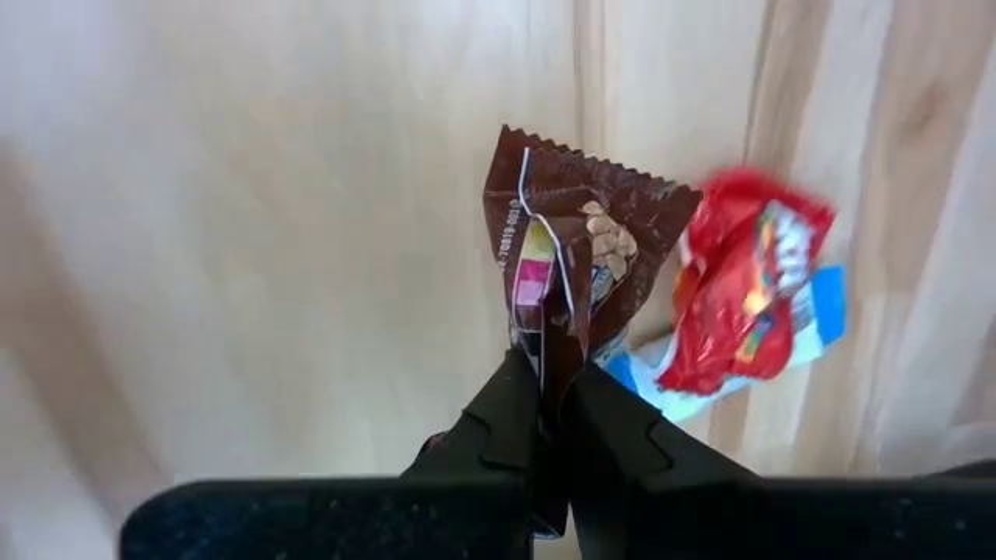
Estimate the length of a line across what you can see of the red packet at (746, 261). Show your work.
Physical span ≈ 7.1 cm
Opposite edges: (705, 394), (772, 179)
Span in pixels = √((772 - 705)² + (394 - 179)²) = 225 px
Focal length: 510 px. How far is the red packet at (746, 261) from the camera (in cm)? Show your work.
Depth = focal length · physical span / span in pixels = 510 · 7.1 / 225 = 16.1 cm
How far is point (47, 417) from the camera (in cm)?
14.6
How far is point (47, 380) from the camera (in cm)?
14.2
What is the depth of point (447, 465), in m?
0.06
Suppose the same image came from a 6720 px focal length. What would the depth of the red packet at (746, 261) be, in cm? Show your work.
Depth = focal length · physical span / span in pixels = 6720 · 7.1 / 225 = 212.1 cm
